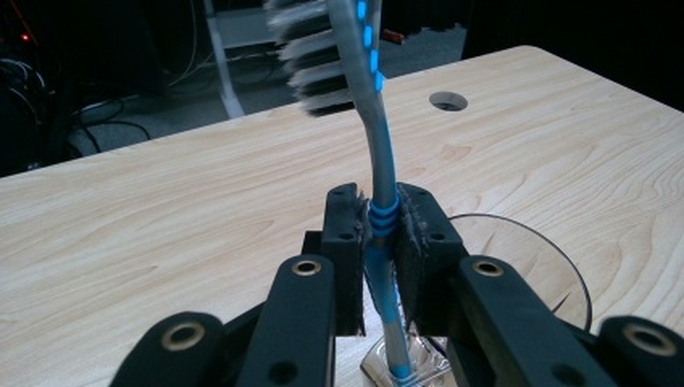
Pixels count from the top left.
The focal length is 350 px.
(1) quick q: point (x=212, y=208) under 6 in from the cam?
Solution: Nope
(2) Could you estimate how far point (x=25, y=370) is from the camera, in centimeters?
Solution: Roughly 22.0 cm from the viewpoint.
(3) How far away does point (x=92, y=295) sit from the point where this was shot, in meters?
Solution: Somewhere near 0.256 m.
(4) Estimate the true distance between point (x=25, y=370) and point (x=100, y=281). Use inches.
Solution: My estimate is 2.6 in.
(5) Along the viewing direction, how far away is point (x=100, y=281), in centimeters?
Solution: About 26.5 cm from the camera.
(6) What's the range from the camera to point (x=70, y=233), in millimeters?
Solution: Looks like 295 mm.
